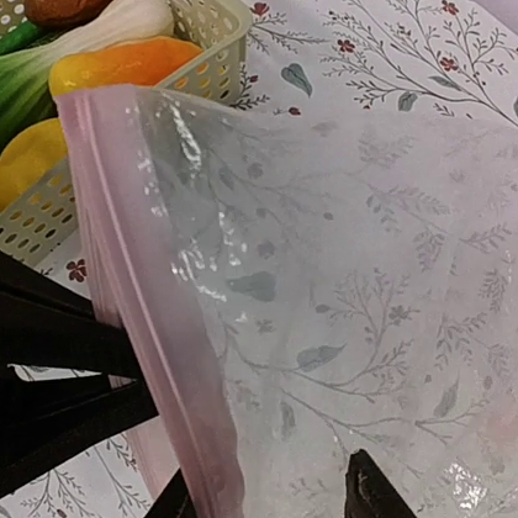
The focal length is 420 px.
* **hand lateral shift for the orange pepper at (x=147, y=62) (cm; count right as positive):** -8
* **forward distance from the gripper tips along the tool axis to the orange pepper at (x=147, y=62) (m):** 0.20
